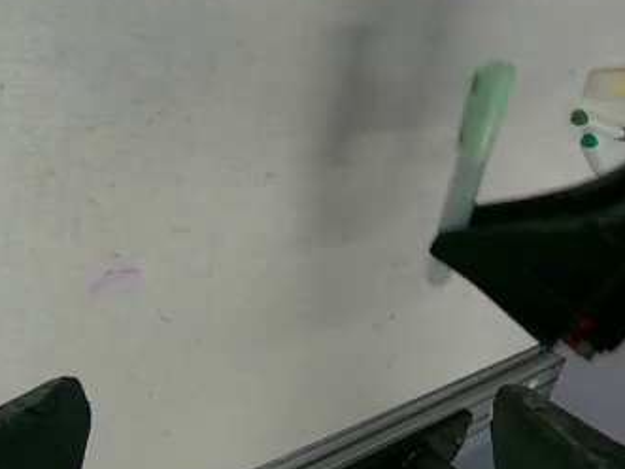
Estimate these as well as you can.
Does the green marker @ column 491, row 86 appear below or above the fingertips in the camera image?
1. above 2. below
1.
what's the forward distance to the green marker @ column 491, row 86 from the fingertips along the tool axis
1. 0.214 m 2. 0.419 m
1.
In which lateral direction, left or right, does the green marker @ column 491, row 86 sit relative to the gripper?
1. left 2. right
2.
